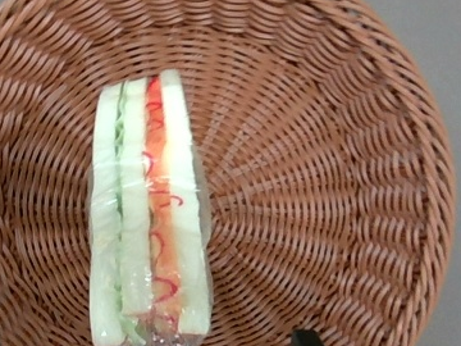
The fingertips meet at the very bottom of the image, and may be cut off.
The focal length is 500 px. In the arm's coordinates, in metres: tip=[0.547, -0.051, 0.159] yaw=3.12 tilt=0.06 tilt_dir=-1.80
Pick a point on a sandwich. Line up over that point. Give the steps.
Sandwich: pixel (149, 222)
Where the gripper would land: (153, 300)
Error right in the picture: about -0.003 m
Error up in the picture: about 0.026 m
Picture right, in the arm's axes = (cos(yaw), sin(yaw)) = (cos(3.12), sin(3.12)) = (-1.000, 0.022)
Picture up, in the arm's axes = (-sin(yaw), cos(yaw)) = (-0.022, -1.000)
Move = error right * picture right + error up * picture up = -0.003 * (-1.000, 0.022) + 0.026 * (-0.022, -1.000) = (0.002, -0.026) m
Goal = tip + move = (0.547, -0.051) + (0.002, -0.026) = (0.549, -0.077) m
Length of the move = sqrt(0.002^2 + (-0.026)^2) = 0.026 m
Lined up before the move (within 0.02 m)? 0.026 >= 0.02, so no
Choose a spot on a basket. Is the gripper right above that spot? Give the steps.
Basket: pixel (324, 185)
Where the gripper would land: (153, 300)
Error right in the picture: about 0.099 m
Error up in the picture: about 0.032 m
Picture right, in the arm's axes = (cos(yaw), sin(yaw)) = (cos(3.12), sin(3.12)) = (-1.000, 0.022)
Picture up, in the arm's axes = (-sin(yaw), cos(yaw)) = (-0.022, -1.000)
Move = error right * picture right + error up * picture up = 0.099 * (-1.000, 0.022) + 0.032 * (-0.022, -1.000) = (-0.100, -0.030) m
Goal = tip + move = (0.547, -0.051) + (-0.100, -0.030) = (0.447, -0.081) m
Length of the move = sqrt((-0.100)^2 + (-0.030)^2) = 0.104 m
Lined up (within 0.02 m)? 0.104 >= 0.02, so no
